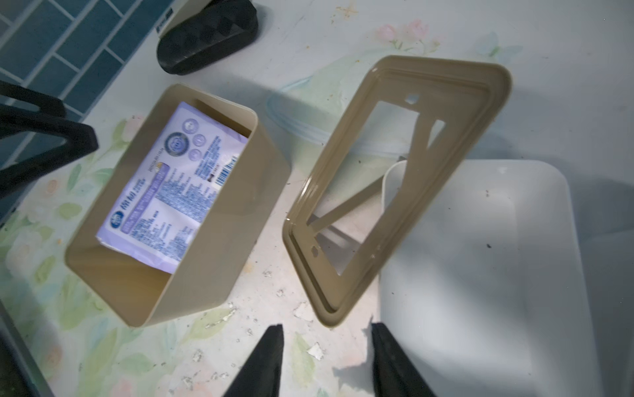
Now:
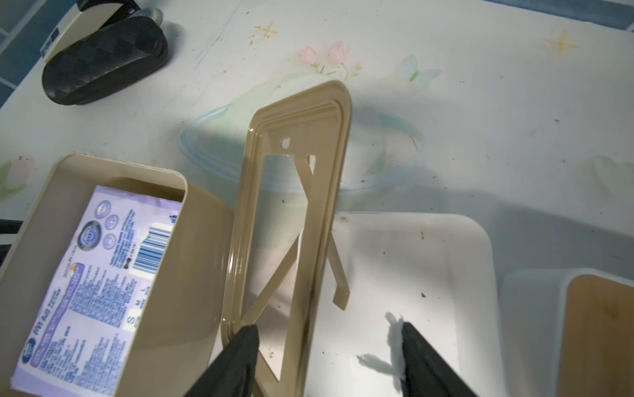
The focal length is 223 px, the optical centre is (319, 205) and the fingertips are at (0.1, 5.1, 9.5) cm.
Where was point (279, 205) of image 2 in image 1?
[355, 163]
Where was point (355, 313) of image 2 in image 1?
[417, 255]
